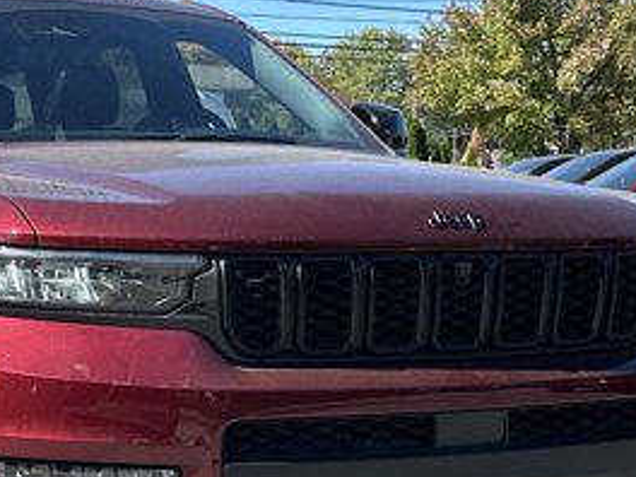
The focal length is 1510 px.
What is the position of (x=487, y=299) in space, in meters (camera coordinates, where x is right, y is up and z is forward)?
(0.34, -0.12, 3.04)

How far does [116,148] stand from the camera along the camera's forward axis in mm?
3703

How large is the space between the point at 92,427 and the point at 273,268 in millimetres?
453

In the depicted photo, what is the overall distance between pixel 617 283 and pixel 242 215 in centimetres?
88

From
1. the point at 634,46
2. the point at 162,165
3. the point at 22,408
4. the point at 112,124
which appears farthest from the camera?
the point at 634,46

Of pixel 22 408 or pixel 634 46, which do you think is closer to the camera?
pixel 22 408

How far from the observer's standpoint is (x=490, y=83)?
3714 cm

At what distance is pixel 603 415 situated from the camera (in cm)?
315

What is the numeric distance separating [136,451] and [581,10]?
1385 inches

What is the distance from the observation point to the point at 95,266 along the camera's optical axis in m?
2.77

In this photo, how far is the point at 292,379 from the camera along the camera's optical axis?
2.79 metres

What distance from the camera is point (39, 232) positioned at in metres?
2.77

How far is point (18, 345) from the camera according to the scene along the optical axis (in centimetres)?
272

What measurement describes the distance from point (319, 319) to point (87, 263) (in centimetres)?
45

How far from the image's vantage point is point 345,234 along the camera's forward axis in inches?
114

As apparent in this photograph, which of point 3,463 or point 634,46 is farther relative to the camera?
point 634,46

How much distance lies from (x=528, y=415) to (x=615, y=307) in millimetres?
371

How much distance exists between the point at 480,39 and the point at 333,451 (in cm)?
3533

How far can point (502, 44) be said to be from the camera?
1463 inches

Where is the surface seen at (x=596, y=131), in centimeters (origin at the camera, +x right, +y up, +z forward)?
(666, 255, 3735)

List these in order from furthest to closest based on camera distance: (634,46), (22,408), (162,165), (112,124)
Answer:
(634,46) → (112,124) → (162,165) → (22,408)

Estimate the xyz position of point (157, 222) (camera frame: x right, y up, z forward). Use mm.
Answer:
(-298, 29, 2812)

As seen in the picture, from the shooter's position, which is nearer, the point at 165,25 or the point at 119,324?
the point at 119,324
